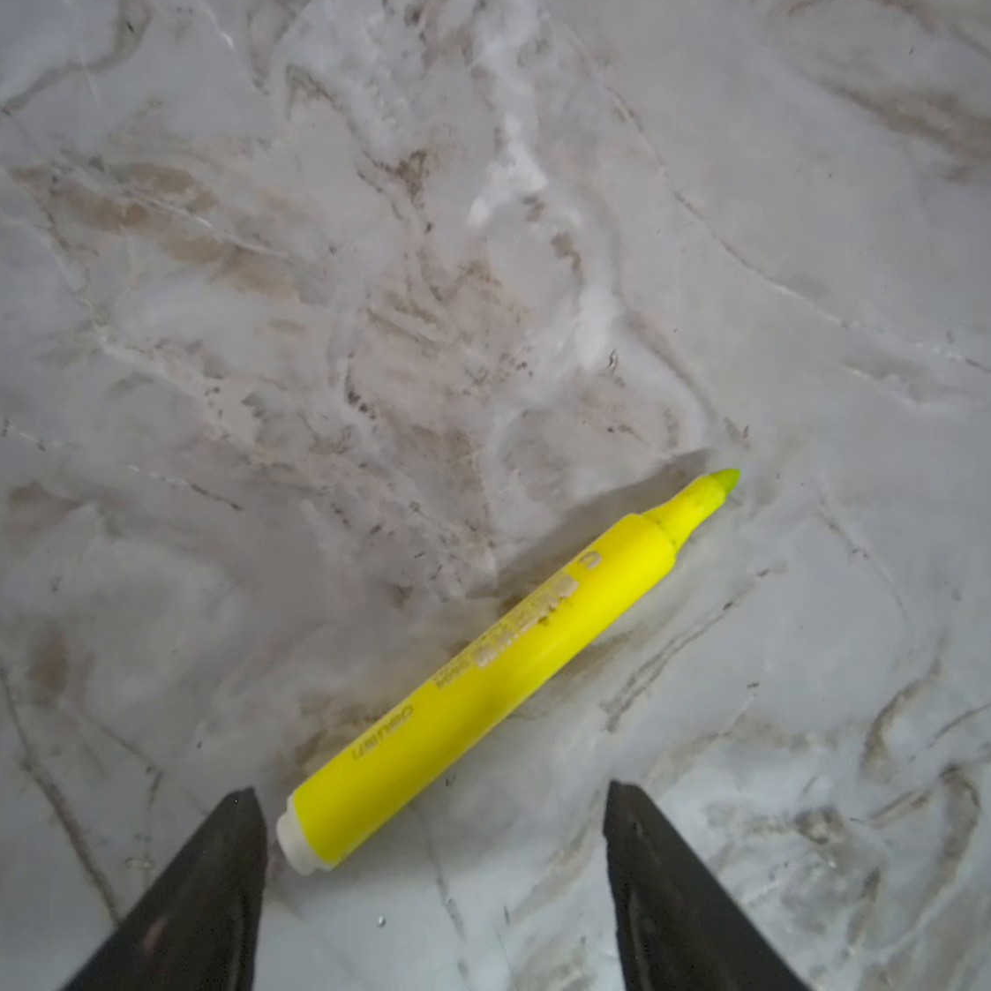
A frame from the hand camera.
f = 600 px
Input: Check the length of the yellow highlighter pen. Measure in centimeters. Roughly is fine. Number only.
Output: 12
